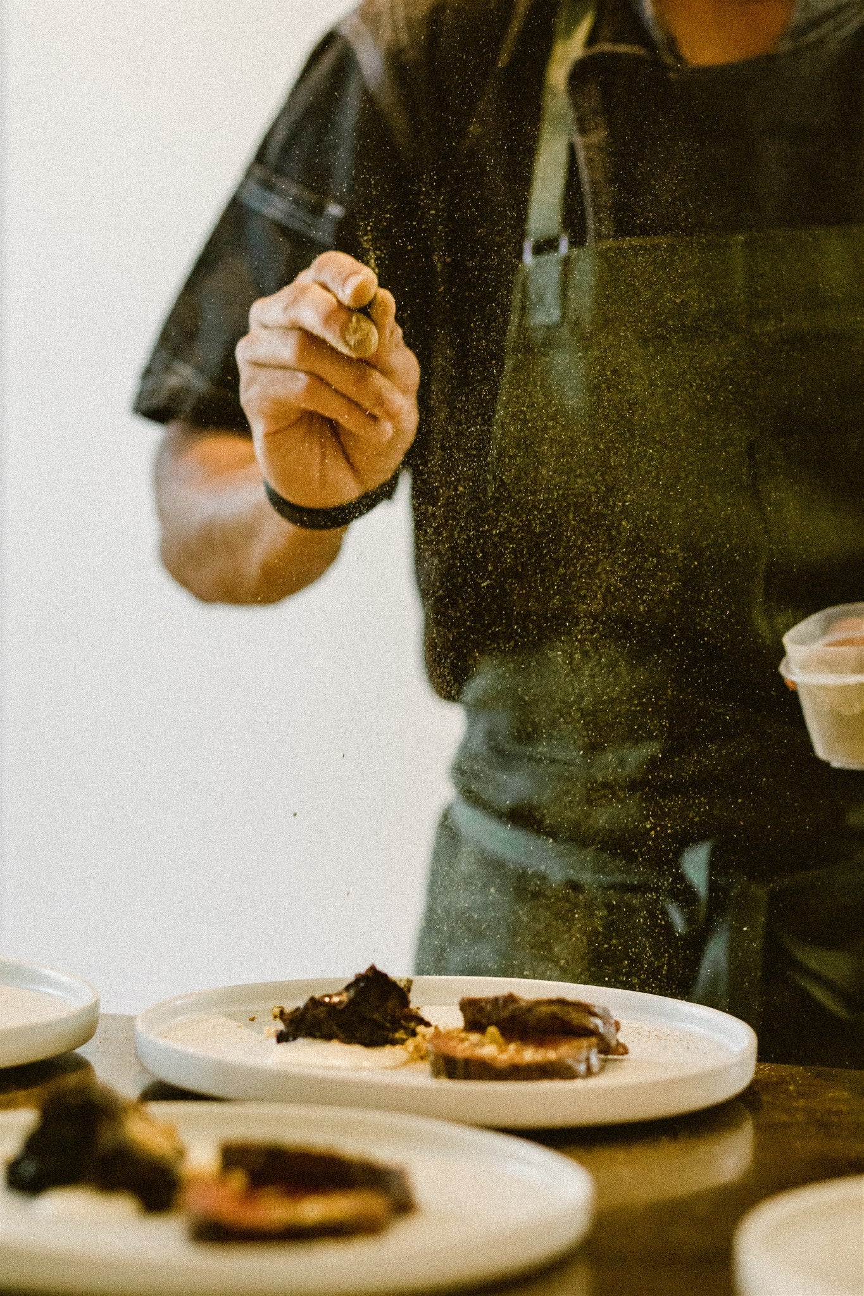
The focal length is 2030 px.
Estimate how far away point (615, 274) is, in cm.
126.8
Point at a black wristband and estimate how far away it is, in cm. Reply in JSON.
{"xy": [331, 514], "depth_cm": 132.7}
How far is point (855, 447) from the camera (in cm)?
123.7
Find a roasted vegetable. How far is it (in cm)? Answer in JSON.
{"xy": [355, 1014], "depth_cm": 92.5}
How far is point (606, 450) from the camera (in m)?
1.26
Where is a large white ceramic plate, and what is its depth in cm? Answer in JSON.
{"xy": [611, 1095], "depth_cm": 81.6}
